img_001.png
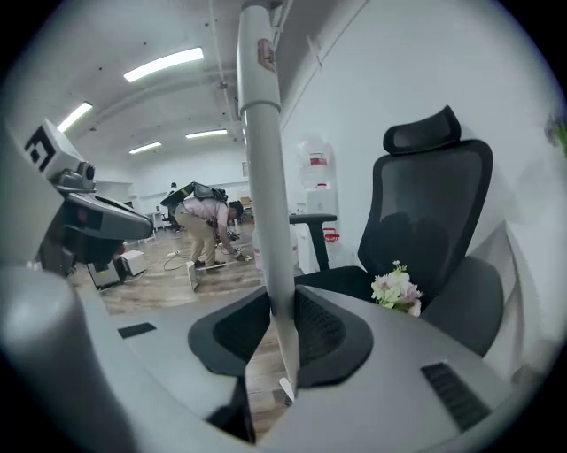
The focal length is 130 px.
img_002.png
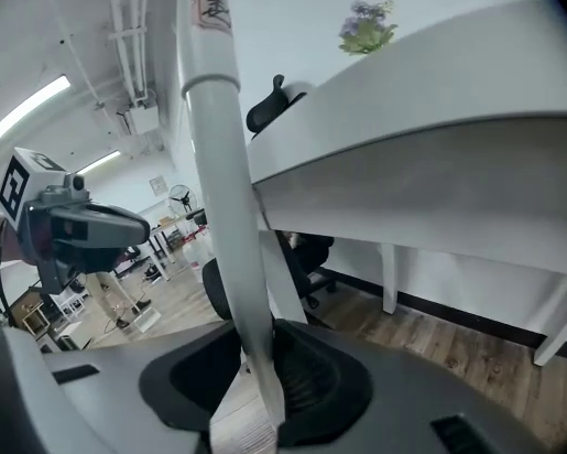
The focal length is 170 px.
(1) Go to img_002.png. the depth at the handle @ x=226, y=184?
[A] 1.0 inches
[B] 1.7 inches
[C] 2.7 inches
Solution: C
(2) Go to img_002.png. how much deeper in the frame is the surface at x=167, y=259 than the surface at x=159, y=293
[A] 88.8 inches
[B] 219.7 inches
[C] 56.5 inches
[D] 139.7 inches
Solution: C
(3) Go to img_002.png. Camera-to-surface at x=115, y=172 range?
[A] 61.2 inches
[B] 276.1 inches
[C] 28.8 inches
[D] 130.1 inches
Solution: D
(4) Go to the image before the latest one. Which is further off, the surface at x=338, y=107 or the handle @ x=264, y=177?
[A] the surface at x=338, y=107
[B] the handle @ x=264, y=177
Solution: A
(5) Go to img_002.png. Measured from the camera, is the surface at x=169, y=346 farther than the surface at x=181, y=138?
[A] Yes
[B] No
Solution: B
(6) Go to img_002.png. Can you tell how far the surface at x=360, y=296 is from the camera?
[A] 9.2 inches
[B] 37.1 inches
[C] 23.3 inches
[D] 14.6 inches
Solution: B
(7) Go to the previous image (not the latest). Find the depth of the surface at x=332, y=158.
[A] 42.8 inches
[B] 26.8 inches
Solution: A
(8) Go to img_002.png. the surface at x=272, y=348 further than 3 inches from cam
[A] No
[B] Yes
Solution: B
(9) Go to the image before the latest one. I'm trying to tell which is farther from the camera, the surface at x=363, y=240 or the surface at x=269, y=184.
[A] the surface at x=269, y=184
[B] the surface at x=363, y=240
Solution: B
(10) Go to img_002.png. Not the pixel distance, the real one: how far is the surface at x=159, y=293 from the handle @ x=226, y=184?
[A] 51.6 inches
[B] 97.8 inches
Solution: B
